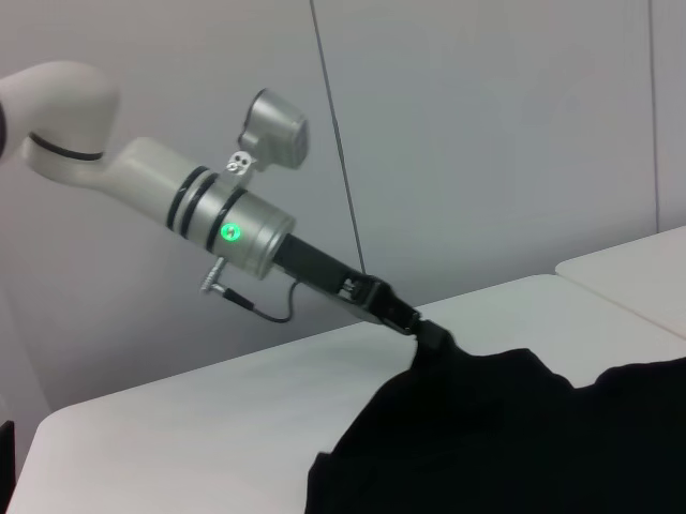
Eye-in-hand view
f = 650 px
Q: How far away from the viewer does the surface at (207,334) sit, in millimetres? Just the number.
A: 793
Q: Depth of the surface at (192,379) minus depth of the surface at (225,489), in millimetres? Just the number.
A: 193
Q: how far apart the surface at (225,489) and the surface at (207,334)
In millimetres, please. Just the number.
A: 309
